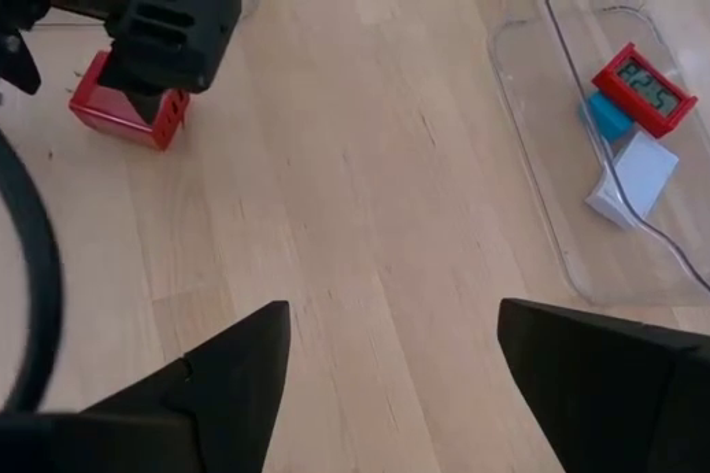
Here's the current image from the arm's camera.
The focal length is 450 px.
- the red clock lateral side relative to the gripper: Right.
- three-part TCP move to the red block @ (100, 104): Left 173 millimeters, up 42 millimeters, forward 194 millimeters.
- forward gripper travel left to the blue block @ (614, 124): 235 millimeters.
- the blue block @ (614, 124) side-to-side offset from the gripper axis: Right 174 millimeters.
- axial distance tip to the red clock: 228 millimeters.
